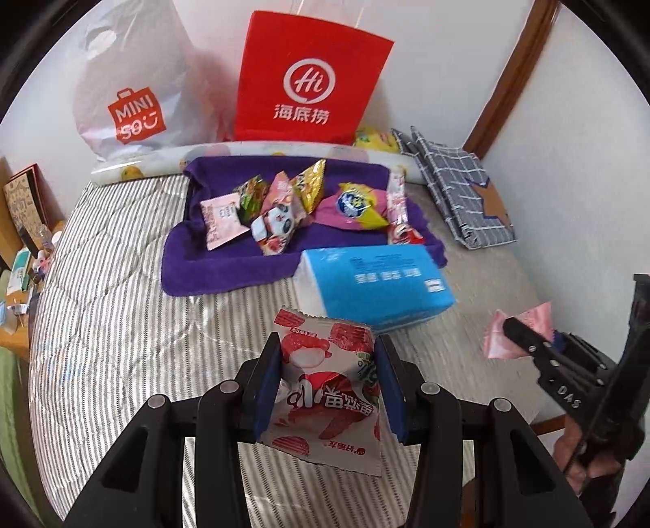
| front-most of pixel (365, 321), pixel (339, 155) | pixel (365, 321) |
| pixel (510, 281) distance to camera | 0.422m |
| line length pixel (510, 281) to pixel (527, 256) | 0.229m |
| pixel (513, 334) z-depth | 0.167m |
